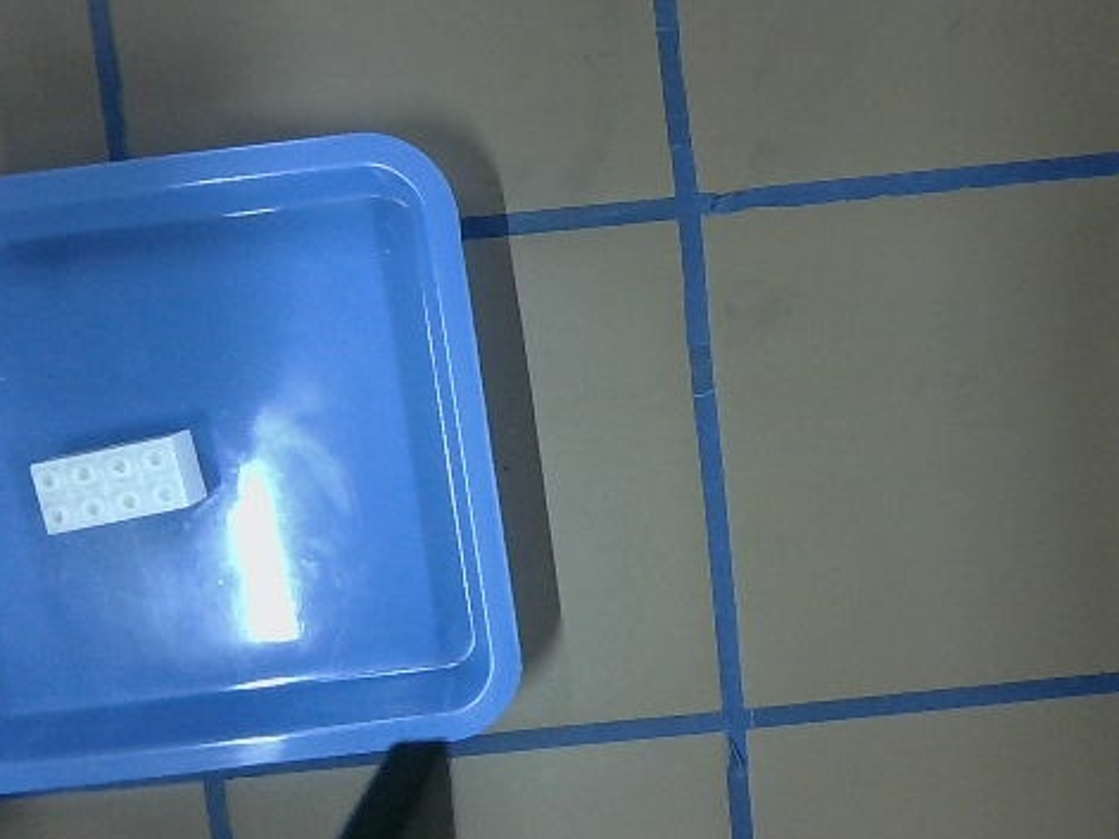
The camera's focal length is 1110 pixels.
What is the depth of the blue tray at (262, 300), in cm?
47.8
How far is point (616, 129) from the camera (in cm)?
48.8
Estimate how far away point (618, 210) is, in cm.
49.2
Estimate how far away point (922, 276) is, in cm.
49.7
